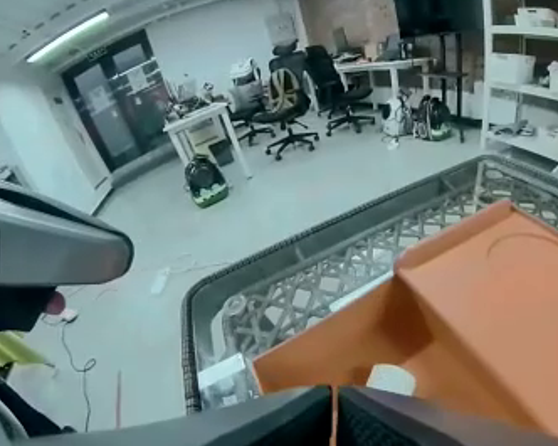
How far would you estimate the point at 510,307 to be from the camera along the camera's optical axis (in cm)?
11.4

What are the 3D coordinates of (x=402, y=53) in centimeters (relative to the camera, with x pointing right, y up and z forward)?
(115.3, 179.9, 220.1)

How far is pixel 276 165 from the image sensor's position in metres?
2.642

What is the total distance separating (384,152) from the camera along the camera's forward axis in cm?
210.4

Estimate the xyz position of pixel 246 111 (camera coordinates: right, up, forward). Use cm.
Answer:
(-47.4, 149.7, 343.5)

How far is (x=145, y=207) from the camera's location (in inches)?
124.97

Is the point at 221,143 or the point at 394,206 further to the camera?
the point at 221,143

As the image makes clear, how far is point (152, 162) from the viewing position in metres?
5.004

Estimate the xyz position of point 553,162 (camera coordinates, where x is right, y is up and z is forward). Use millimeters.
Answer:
(1952, 554, 1188)

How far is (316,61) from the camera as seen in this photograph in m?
2.680

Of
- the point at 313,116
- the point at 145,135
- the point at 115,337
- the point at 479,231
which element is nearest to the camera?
the point at 479,231

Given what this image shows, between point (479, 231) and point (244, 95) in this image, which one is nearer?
point (479, 231)

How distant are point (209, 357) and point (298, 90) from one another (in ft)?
8.822

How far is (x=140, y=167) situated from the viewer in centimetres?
497.3

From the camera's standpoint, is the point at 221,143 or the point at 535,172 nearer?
the point at 535,172

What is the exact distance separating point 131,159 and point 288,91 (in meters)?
3.846

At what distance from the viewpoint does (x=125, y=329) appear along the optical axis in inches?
58.57

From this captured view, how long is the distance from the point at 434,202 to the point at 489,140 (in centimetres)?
214.8

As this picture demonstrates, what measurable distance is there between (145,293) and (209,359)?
66.55 inches

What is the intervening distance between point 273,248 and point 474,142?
2313mm

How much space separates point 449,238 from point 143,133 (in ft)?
18.529

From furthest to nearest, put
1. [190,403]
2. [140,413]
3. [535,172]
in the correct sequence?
1. [140,413]
2. [535,172]
3. [190,403]

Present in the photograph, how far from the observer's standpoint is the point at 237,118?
3.493m
